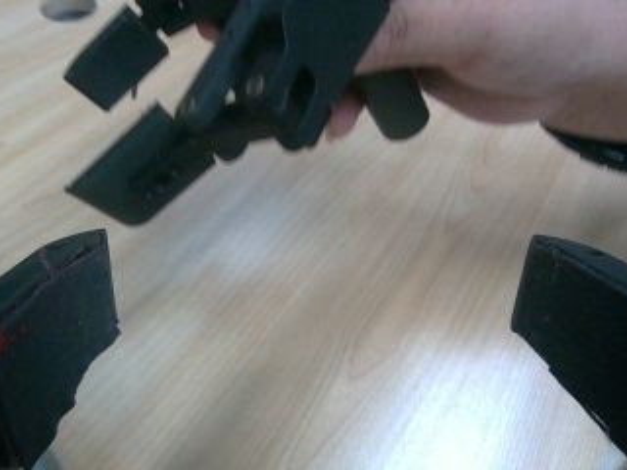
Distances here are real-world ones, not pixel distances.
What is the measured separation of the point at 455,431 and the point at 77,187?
0.22 meters

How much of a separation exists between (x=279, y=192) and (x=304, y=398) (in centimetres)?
13.7

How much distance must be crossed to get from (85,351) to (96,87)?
0.15 m

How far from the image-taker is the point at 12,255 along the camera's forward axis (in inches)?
9.37

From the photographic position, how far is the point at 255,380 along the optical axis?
22.5 centimetres

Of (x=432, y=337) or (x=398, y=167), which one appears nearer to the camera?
(x=432, y=337)

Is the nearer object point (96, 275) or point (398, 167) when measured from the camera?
point (96, 275)

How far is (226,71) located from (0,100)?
29.5 cm

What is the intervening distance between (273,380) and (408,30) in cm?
17.6

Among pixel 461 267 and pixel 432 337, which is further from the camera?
pixel 461 267

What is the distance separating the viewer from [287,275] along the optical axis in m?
0.26

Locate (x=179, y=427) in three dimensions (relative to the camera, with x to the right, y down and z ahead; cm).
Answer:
(-6.7, 9.6, 20.6)

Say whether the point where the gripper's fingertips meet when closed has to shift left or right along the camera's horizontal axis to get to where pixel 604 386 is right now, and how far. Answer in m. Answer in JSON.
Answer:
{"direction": "right", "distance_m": 0.050}

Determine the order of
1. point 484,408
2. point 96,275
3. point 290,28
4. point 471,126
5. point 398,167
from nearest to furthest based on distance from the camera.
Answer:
1. point 96,275
2. point 290,28
3. point 484,408
4. point 398,167
5. point 471,126

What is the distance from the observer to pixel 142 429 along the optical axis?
0.663 feet

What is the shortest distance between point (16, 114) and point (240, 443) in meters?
0.28

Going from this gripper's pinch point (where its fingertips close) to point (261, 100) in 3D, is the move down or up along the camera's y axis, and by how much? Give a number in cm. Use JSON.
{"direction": "up", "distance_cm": 4.0}

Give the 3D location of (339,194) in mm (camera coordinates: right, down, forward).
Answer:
(18, -28, 303)

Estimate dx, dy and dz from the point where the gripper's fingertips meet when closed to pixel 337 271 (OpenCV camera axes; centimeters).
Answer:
(1.6, 1.5, 15.6)

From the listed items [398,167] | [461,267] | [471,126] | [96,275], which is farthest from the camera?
[471,126]

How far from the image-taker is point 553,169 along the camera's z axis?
1.154 ft

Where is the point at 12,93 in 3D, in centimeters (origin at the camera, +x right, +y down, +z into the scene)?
(-23.3, -11.0, 30.8)

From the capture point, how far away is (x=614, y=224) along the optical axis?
32.9 centimetres

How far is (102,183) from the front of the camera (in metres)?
0.12

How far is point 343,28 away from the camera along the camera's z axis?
11.6 cm

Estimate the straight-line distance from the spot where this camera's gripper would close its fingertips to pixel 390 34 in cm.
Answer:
7.6

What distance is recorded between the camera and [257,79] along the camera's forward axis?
0.349 ft
